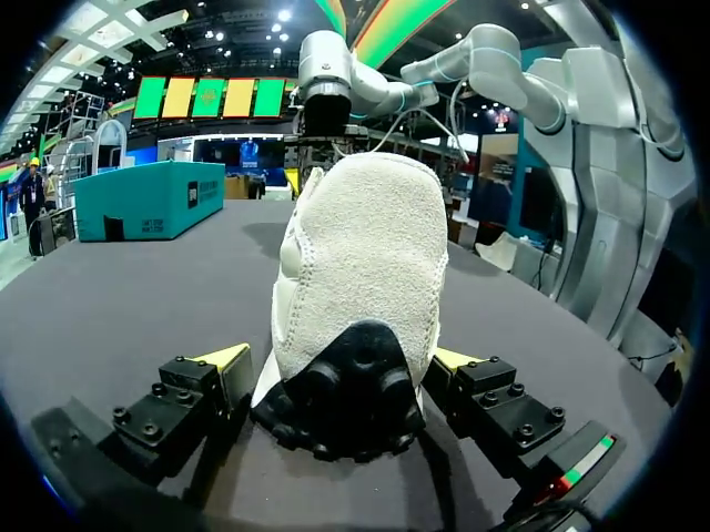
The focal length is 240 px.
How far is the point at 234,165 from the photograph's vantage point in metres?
5.256

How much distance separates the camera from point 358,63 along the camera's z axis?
0.356 meters

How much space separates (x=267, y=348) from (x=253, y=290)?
88 mm

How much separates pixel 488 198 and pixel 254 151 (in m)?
5.724

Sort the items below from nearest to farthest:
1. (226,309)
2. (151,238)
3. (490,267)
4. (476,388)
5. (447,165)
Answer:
(476,388), (226,309), (151,238), (490,267), (447,165)

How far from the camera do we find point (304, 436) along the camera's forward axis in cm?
7.9

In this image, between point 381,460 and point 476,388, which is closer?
point 476,388

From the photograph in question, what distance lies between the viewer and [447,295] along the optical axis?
0.265 meters

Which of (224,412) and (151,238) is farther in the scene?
(151,238)

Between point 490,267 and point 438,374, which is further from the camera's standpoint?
point 490,267

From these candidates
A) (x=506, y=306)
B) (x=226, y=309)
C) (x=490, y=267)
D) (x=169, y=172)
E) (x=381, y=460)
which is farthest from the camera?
(x=490, y=267)

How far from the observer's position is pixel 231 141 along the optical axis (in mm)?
4973

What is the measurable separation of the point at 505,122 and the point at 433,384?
18.524ft

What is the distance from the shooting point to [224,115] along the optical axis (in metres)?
4.252

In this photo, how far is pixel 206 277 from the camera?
23.4 centimetres

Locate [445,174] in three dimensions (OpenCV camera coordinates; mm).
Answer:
(1239, -1138, 2611)

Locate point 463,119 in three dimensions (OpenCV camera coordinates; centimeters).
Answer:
(146.9, -184.3, 227.3)

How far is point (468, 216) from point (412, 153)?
2.885 metres

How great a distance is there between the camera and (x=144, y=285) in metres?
0.189

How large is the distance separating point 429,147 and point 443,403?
2848 millimetres

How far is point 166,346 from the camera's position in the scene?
12.6 centimetres

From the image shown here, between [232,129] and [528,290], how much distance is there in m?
6.675

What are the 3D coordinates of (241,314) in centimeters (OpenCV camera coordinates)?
(-9.0, 4.2, 18.4)
